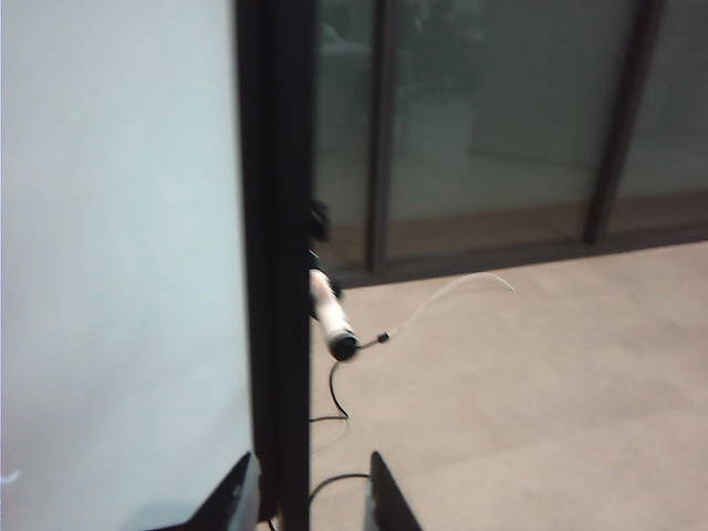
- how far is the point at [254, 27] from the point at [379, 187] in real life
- 170 cm
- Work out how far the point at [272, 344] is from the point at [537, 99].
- 194 cm
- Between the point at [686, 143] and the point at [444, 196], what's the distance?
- 122 cm
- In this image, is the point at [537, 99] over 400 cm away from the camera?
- No
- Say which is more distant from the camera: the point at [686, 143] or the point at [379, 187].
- The point at [686, 143]
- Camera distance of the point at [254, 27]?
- 23 cm
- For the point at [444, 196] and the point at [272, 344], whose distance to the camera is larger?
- The point at [444, 196]
